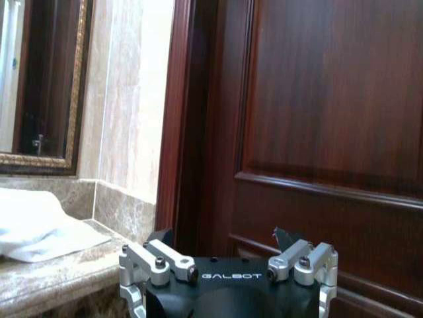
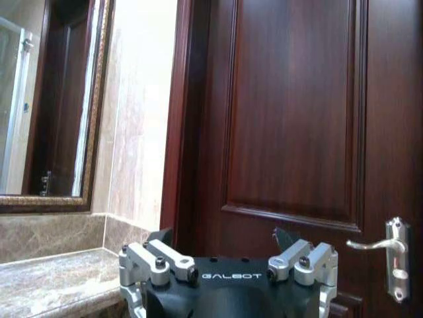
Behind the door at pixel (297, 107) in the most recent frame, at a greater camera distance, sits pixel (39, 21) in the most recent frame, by 1084 mm.
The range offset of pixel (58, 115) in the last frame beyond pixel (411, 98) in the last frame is 1128 mm.
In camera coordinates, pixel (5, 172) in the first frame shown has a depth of 638 mm.
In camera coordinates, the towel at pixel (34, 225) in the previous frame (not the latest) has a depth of 528 mm.
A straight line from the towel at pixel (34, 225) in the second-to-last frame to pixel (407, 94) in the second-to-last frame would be 862 mm long.
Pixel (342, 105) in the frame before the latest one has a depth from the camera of 483 mm.
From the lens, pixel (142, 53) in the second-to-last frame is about 769 mm away.
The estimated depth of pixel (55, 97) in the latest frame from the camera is 1715 mm.
